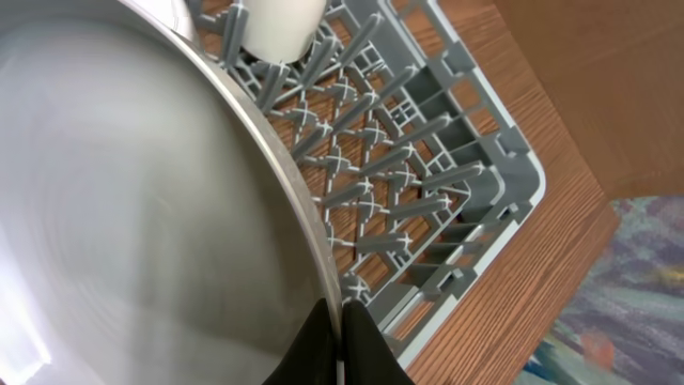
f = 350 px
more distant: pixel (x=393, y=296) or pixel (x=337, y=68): pixel (x=337, y=68)
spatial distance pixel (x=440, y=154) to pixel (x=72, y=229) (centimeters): 34
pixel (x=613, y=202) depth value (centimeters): 54
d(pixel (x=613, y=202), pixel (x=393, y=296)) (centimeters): 45
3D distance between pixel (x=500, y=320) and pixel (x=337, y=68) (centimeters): 34
